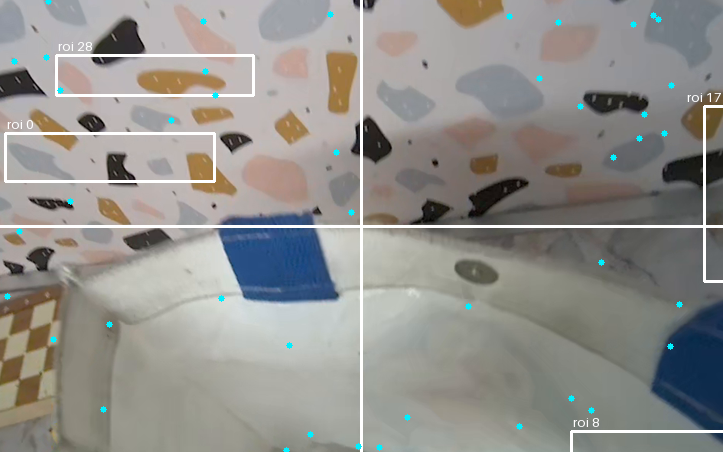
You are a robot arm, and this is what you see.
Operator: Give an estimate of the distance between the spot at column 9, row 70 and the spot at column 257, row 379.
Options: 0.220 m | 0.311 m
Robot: 0.311 m
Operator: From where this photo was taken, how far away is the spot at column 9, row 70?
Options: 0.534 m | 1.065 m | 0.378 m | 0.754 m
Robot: 0.378 m
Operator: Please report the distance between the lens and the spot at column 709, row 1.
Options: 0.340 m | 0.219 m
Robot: 0.340 m
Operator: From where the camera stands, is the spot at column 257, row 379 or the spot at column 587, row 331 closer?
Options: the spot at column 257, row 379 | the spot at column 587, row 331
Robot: the spot at column 587, row 331
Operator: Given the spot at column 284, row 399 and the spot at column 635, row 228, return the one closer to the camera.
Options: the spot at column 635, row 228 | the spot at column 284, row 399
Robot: the spot at column 284, row 399
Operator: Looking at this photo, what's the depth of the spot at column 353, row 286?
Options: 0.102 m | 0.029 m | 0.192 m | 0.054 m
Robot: 0.192 m
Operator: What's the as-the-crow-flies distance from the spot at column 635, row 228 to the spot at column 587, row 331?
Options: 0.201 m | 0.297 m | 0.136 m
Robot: 0.297 m
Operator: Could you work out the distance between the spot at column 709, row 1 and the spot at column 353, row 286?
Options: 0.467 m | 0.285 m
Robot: 0.285 m
